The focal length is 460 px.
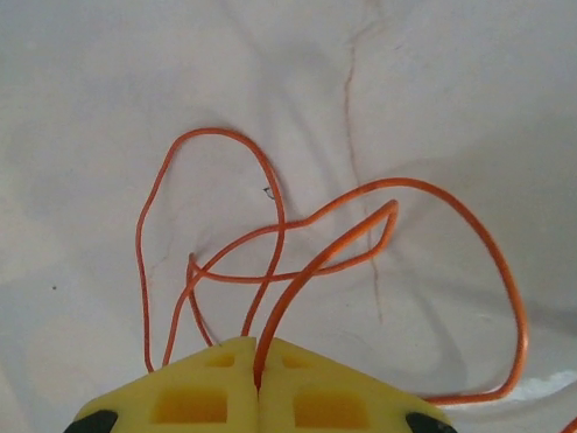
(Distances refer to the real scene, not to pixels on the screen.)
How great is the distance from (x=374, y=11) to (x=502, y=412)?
0.097 metres

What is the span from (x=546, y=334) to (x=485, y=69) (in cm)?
5.7

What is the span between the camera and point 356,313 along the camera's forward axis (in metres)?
0.129

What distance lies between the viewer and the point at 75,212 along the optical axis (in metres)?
0.205

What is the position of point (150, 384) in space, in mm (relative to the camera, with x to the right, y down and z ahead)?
(-22, 26, 71)

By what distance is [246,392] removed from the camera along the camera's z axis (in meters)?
0.070

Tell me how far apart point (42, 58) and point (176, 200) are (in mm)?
90

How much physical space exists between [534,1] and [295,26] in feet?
0.168

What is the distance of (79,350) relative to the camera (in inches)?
9.85

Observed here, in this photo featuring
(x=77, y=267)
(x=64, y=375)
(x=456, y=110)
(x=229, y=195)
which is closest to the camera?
(x=456, y=110)

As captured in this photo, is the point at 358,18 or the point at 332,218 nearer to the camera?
the point at 358,18

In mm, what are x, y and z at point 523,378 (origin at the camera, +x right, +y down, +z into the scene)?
(52, 36, 107)

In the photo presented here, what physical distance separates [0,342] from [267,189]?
315 millimetres

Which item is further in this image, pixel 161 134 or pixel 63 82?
pixel 63 82

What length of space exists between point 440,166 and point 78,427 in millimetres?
84

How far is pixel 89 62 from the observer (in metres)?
0.163

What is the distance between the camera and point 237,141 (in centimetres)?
13.4

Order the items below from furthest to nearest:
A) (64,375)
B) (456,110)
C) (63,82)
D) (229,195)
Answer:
1. (64,375)
2. (63,82)
3. (229,195)
4. (456,110)

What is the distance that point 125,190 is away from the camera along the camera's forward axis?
17.6 centimetres

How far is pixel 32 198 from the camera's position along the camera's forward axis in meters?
0.228

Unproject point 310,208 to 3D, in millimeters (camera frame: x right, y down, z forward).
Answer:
(6, -2, 126)

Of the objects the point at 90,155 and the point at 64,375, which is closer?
the point at 90,155

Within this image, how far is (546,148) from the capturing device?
3.53 inches
